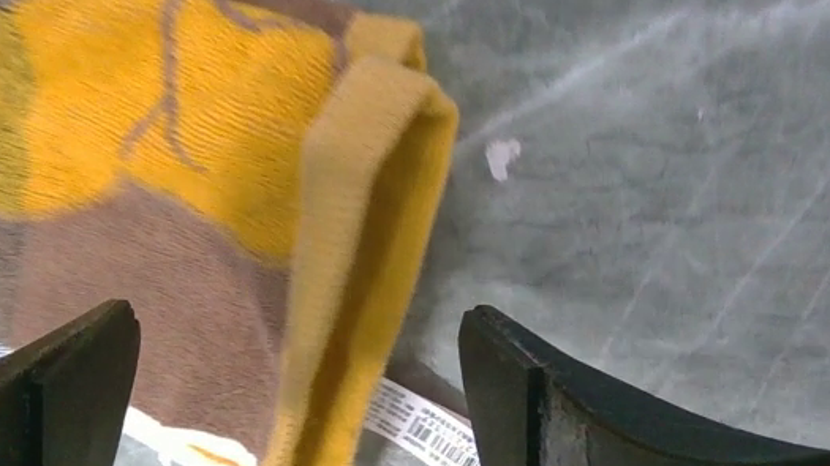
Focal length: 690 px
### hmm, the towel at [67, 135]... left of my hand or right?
Left.

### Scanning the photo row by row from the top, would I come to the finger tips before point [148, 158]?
No.

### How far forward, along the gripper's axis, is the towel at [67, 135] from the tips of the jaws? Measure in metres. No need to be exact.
Roughly 0.06 m.

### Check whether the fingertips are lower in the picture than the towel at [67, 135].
Yes.

